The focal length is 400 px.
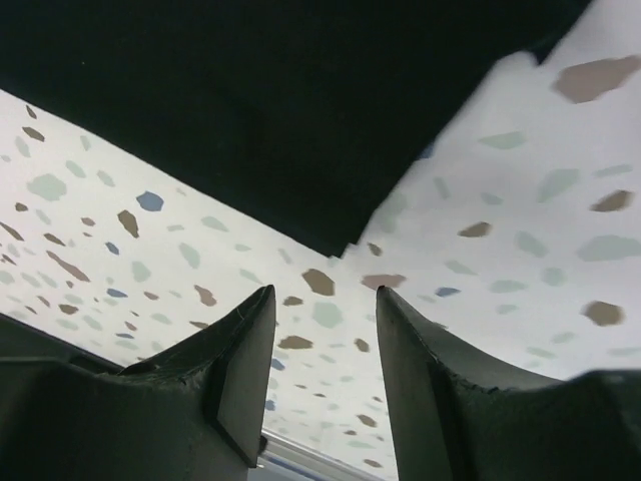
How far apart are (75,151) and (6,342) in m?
0.280

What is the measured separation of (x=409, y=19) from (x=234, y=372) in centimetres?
11.0

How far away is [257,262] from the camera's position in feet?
0.695

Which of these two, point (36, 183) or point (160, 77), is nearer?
point (160, 77)

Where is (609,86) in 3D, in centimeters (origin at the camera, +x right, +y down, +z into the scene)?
(8.5, -4.9, 11.8)

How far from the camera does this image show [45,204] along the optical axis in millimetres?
221

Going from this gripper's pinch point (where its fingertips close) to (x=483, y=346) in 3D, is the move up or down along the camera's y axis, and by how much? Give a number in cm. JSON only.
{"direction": "down", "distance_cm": 3.7}

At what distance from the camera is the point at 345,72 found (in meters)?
0.133

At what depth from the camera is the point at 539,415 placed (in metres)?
0.042

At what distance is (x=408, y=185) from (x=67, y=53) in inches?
5.55

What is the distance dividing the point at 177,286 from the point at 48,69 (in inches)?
5.23

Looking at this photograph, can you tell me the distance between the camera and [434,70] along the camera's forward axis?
0.414 ft

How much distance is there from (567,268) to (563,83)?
0.268 feet

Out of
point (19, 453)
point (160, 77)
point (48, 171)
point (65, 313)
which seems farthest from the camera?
point (65, 313)

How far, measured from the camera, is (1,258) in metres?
0.272

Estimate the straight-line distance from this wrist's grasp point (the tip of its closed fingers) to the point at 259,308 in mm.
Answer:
38

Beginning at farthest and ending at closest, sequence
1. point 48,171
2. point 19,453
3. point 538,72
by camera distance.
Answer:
1. point 48,171
2. point 538,72
3. point 19,453

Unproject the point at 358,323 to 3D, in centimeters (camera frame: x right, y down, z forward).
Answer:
(1.7, 4.4, 22.9)

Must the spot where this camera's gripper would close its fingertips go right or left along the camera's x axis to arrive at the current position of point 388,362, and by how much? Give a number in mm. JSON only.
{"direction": "right", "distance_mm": 20}

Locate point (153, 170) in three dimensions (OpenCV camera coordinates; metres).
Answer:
(-0.083, -0.036, 0.185)

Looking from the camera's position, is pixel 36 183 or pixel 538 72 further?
pixel 36 183

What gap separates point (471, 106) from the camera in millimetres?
132

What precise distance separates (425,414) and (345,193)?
0.348 feet

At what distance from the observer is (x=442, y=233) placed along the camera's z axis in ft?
0.561

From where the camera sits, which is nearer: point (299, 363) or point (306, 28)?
point (306, 28)

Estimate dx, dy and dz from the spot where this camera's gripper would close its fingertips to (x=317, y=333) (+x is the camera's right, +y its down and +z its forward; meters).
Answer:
(-0.005, 0.036, 0.096)

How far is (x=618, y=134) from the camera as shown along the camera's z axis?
12.7 cm
